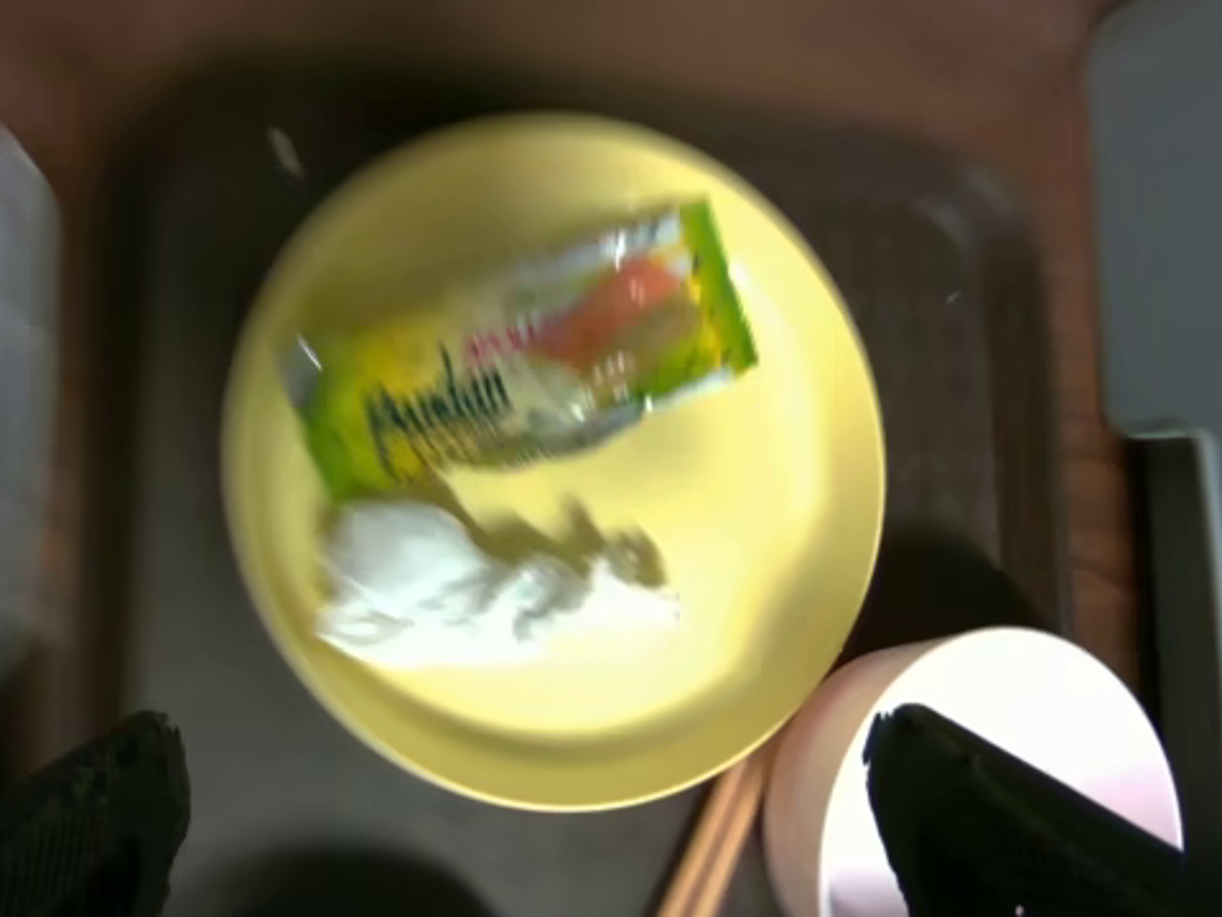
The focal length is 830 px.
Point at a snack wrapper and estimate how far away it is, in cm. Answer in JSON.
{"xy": [507, 370], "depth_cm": 23.0}
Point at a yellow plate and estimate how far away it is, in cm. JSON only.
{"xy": [739, 475], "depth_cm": 25.3}
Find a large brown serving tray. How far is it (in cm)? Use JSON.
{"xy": [910, 225], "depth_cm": 28.6}
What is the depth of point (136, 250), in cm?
21.4
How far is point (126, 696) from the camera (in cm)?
20.5
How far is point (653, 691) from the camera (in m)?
0.241
